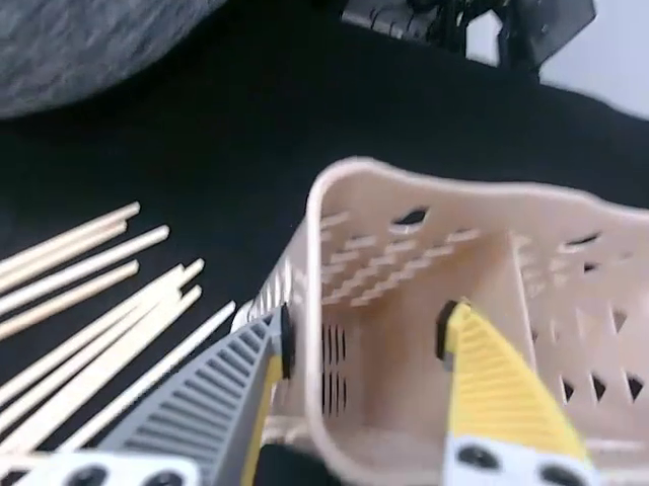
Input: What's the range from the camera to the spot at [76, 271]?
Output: About 22.7cm.
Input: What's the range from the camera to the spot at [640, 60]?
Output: About 75.4cm.
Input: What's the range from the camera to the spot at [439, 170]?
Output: About 29.9cm.
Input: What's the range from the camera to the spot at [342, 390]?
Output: About 24.5cm.
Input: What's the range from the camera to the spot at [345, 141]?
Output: About 28.1cm.
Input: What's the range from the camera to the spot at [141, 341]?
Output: About 22.6cm.
